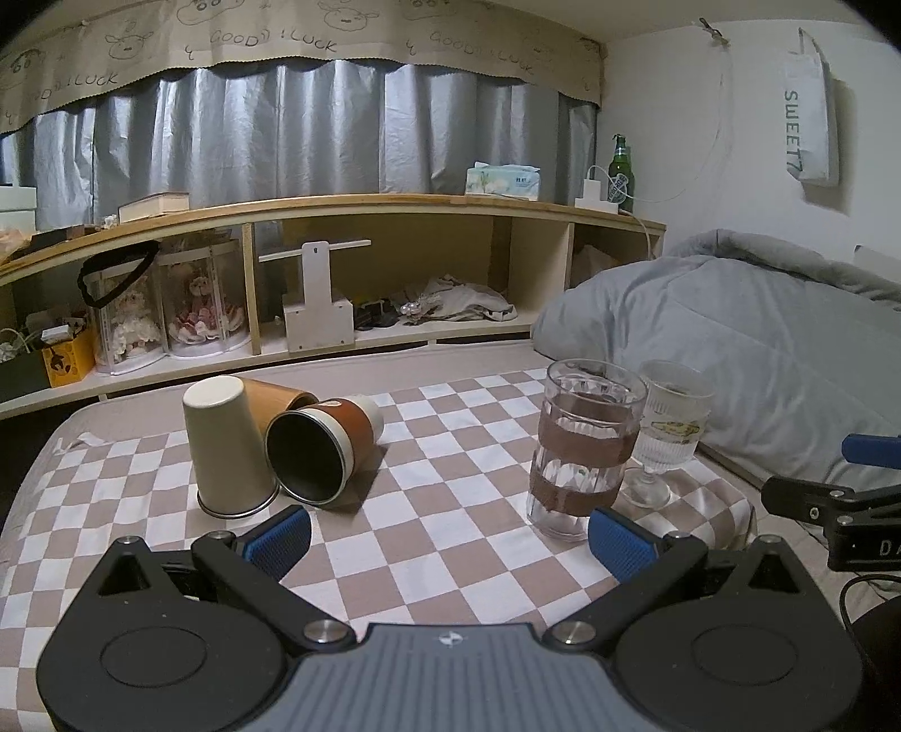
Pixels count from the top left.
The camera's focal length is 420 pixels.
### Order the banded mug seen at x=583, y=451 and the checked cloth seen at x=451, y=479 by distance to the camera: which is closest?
That would be the banded mug.

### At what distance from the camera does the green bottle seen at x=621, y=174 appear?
I'd estimate 40.1 inches.

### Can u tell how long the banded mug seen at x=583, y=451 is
It comes to about 5.6 inches.

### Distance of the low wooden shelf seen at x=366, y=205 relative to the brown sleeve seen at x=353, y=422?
It's about 20.2 inches.

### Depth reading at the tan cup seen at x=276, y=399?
Maybe 14.6 inches.

